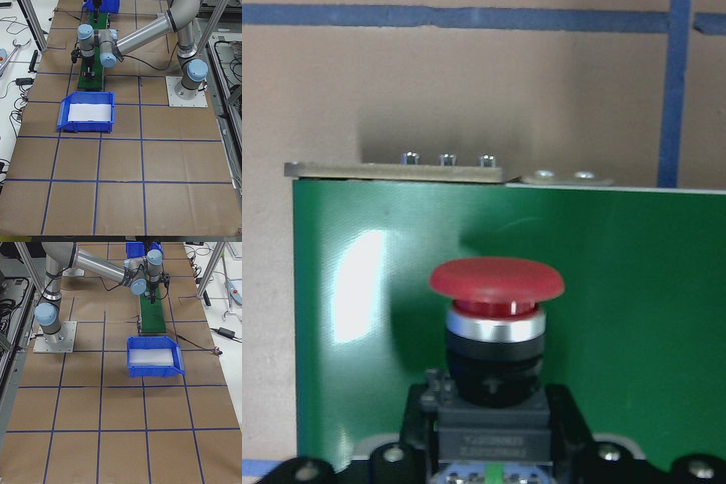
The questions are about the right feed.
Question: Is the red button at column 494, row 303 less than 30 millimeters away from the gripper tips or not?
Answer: Nope

